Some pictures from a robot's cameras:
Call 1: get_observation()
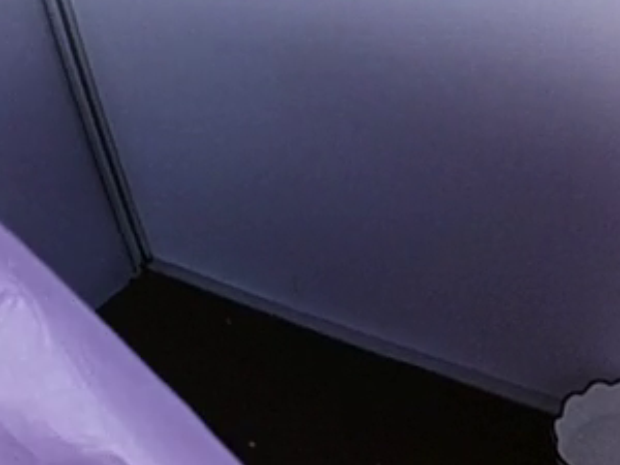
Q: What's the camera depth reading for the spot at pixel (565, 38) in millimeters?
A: 514 millimeters
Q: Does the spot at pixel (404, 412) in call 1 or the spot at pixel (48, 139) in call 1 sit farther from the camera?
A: The spot at pixel (48, 139) in call 1
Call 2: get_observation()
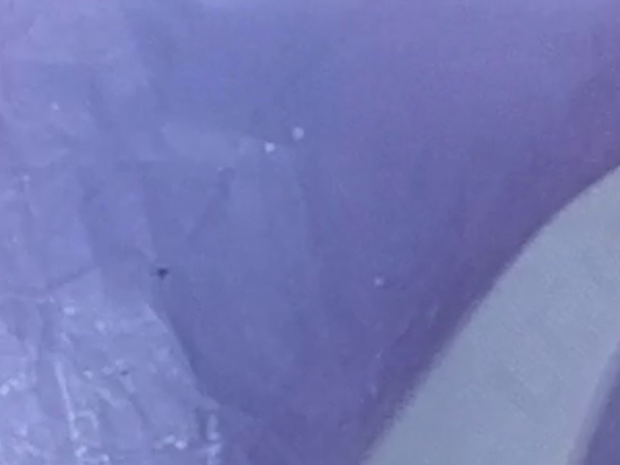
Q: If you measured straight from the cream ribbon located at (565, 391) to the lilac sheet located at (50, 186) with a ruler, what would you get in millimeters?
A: 67 millimeters
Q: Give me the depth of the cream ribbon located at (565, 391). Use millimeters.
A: 79 millimeters
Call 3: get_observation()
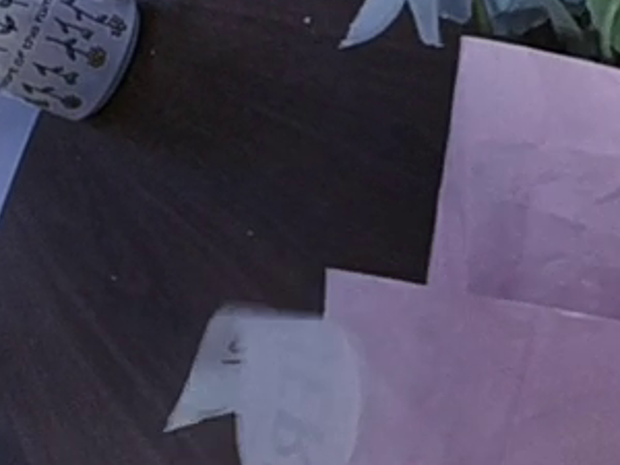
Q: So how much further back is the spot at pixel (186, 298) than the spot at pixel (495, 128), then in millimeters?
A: 146 millimeters
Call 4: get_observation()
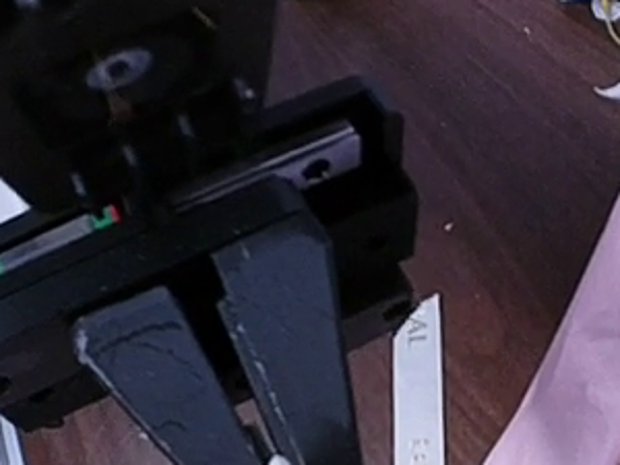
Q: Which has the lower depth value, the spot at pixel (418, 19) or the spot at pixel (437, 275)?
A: The spot at pixel (437, 275)
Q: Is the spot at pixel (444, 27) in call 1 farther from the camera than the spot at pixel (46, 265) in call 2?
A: Yes
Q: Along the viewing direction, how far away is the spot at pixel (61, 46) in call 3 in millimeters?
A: 361 millimeters
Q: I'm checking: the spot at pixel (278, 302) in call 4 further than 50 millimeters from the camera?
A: Yes
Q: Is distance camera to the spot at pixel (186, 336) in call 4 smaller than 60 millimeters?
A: No
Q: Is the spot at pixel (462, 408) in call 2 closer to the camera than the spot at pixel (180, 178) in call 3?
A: Yes
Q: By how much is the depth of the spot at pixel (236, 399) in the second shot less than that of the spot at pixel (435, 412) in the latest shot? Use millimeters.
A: 232 millimeters
